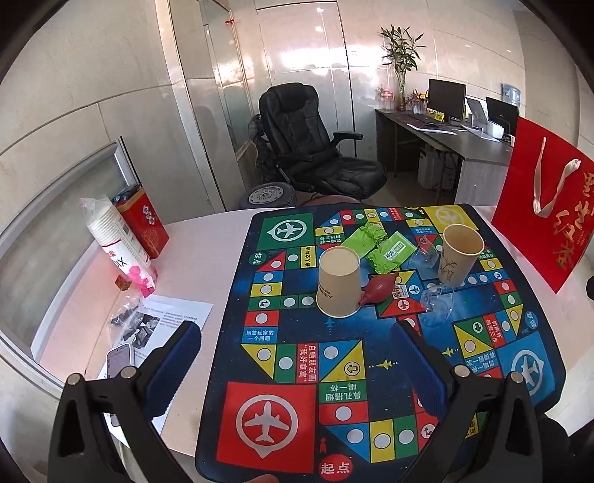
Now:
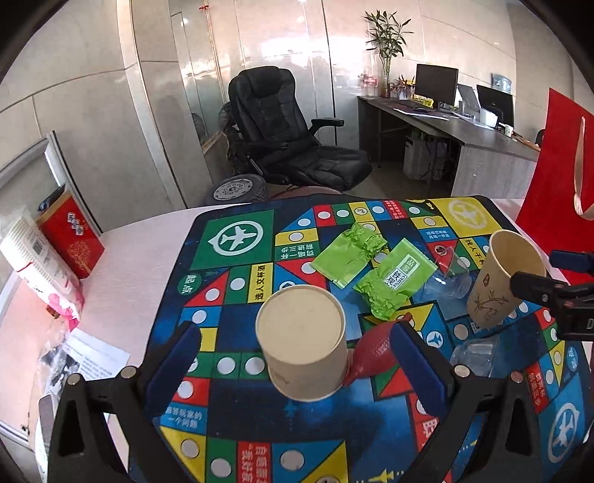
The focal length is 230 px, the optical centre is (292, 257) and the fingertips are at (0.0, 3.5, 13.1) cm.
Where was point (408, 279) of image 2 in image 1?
[398, 255]
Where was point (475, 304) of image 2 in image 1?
[440, 270]
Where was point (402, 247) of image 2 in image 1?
[395, 237]
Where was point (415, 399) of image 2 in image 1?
[402, 320]
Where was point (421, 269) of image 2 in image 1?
[406, 249]
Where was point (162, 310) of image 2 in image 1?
[238, 275]
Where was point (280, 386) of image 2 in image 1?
[323, 309]
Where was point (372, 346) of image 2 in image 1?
[376, 285]
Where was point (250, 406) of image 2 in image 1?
[305, 323]
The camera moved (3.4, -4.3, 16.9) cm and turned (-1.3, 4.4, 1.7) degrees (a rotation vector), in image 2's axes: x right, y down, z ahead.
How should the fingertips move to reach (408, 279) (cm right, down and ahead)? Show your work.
In image 1: (398, 255)
Lens distortion: too large to triangulate
Depth by eye ≈ 22.7 cm
Right of the camera ≈ 12.7 cm
Down from the camera ≈ 2.3 cm
From the fingertips = (right, down, depth) − fingertips = (12.7, 2.3, 22.7) − (0.0, 3.5, 13.1) = (12.7, -1.2, 9.6) cm
Is that point where the fingertips would close? no
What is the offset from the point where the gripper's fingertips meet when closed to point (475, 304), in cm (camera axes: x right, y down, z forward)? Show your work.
In image 1: (440, 270)
Lens distortion: too large to triangulate
Depth by eye ≈ 18.0 cm
Right of the camera ≈ 19.1 cm
Down from the camera ≈ 4.9 cm
From the fingertips = (right, down, depth) − fingertips = (19.1, 4.9, 18.0) − (0.0, 3.5, 13.1) = (19.1, 1.4, 4.9) cm
Is that point where the fingertips would close? no
